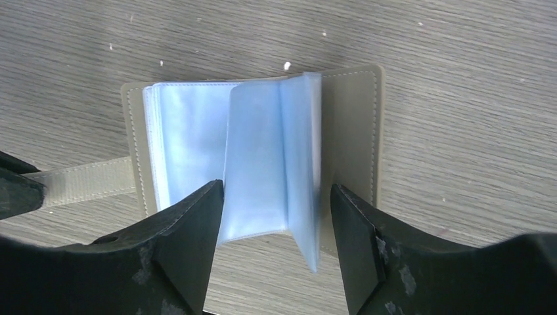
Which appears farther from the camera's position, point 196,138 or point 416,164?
point 416,164

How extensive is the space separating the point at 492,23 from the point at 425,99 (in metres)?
0.055

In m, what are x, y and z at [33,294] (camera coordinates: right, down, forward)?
(-0.035, 0.020, 0.041)

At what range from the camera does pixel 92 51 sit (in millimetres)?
183

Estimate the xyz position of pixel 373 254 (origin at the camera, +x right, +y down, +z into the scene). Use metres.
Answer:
(0.027, 0.028, 0.082)

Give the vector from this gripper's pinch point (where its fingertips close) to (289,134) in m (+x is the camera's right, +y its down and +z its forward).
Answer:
(0.008, -0.029, 0.000)

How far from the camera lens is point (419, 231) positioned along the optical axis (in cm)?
8.6

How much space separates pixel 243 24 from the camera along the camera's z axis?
0.568 ft

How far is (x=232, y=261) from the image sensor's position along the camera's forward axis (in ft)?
0.678

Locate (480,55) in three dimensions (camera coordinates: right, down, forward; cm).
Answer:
(11.9, -6.1, 16.7)

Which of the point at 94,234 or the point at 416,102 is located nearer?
the point at 416,102

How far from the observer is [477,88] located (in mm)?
171

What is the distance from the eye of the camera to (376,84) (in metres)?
0.157

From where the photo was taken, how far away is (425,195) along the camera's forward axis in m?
0.186

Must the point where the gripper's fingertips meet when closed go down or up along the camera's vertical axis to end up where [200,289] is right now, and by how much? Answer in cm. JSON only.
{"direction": "down", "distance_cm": 3.5}

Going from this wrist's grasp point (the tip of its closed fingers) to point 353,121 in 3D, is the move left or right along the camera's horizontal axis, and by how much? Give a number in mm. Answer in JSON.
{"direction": "right", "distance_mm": 42}

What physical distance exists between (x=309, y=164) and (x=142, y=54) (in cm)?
13.2

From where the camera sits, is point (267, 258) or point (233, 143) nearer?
point (233, 143)

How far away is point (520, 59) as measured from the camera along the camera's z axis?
0.545 feet

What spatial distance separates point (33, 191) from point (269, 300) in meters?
0.161

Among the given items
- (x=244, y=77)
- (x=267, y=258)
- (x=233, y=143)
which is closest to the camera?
(x=233, y=143)

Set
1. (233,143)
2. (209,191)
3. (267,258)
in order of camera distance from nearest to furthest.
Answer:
(209,191)
(233,143)
(267,258)

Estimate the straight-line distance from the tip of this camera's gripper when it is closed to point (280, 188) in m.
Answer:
0.012

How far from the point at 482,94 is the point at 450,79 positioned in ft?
0.070

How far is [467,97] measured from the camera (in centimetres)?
17.2

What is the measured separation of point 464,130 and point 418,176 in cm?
3.9

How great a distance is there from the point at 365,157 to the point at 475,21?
10.7 cm
